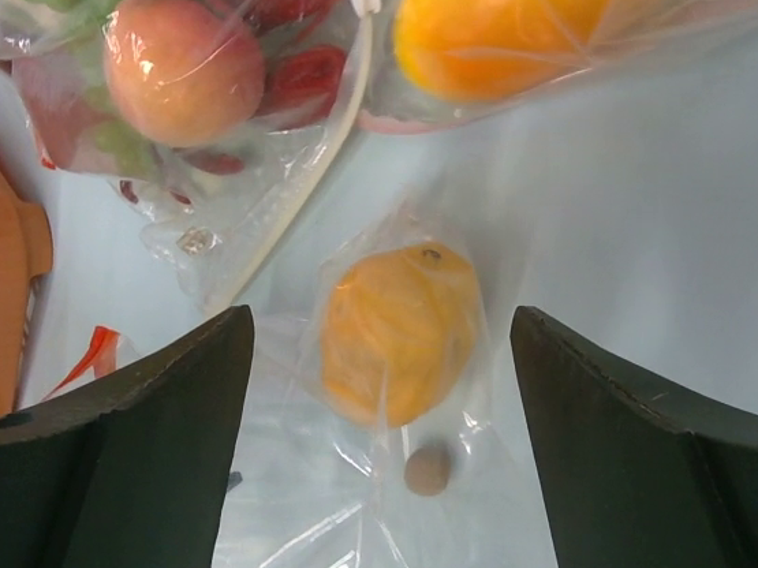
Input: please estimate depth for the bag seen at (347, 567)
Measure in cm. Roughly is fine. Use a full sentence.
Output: The bag seen at (347, 567) has a depth from the camera of 31 centimetres.
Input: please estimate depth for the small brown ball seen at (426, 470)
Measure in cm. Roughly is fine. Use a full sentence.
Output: The small brown ball seen at (426, 470) has a depth from the camera of 27 centimetres.
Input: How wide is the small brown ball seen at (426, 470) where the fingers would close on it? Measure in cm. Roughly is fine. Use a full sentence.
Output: Measured across, the small brown ball seen at (426, 470) comes to 2 centimetres.
